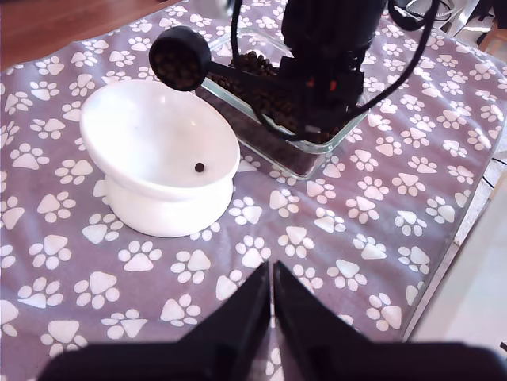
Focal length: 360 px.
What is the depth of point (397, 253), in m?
0.345
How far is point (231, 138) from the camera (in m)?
0.333
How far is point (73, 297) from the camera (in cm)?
28.3
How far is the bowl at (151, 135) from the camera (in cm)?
32.0
